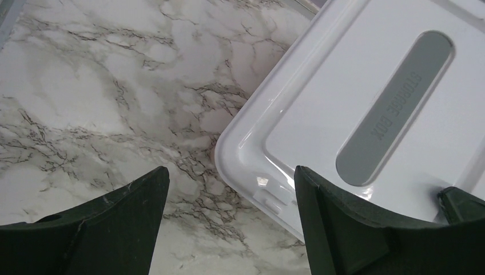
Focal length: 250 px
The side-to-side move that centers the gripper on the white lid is 77 mm to the right.
